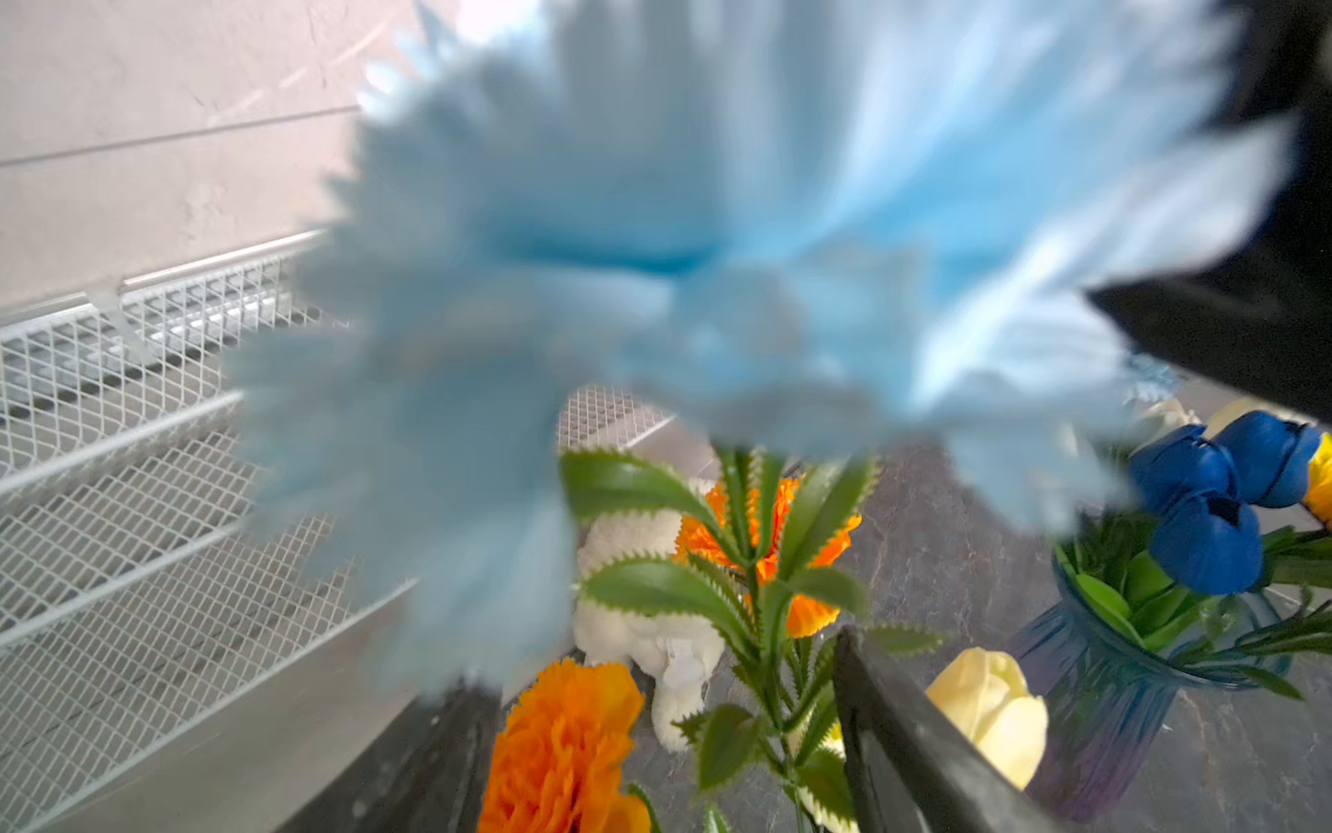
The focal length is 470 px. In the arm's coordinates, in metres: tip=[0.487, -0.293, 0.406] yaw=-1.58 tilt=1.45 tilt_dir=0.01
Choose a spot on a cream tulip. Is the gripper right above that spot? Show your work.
Cream tulip: at (978, 692)
Where the gripper would land: below the image
Gap right in the image ≈ 0.097 m
Gap up in the image ≈ 0.027 m
Image right, in the arm's axes = (cos(yaw), sin(yaw)) = (cos(-1.58), sin(-1.58)) = (-0.009, -1.000)
Image up, in the arm's axes = (-sin(yaw), cos(yaw)) = (1.000, -0.009)
Move = gap right × image right + gap up × image up = 0.097 × (-0.009, -1.000) + 0.027 × (1.000, -0.009) = (0.026, -0.097) m
Target = tip + move = (0.487, -0.293) + (0.026, -0.097) = (0.513, -0.390) m
Distance to move = √(0.026² + (-0.097)²) = 0.100 m
Lined up (within 0.02 m)? 0.100 ≥ 0.02, so no
